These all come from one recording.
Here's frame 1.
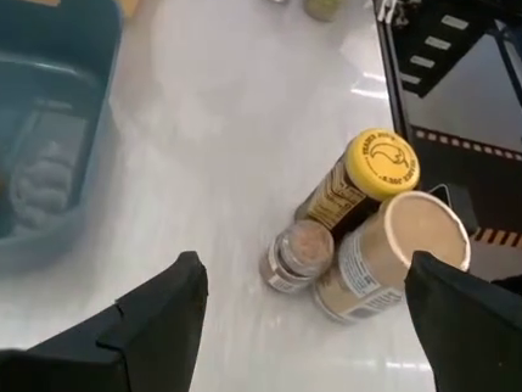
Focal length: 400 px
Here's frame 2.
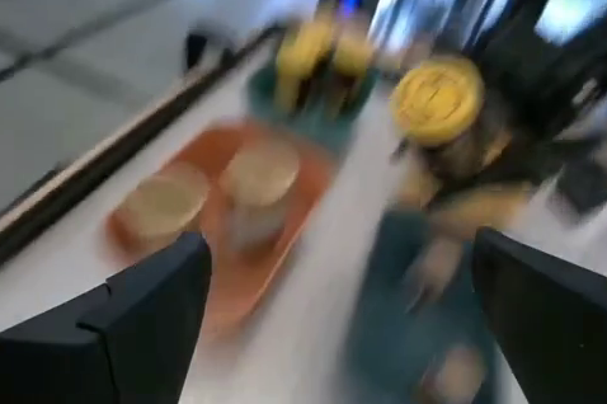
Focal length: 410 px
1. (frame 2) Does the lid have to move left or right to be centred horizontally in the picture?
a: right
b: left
b
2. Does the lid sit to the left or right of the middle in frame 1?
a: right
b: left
a
